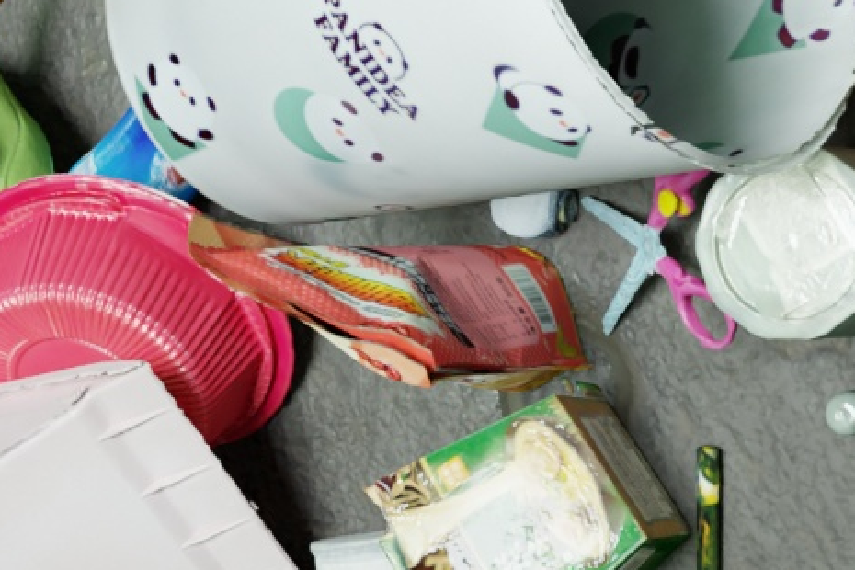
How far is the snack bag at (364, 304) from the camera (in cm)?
75.6
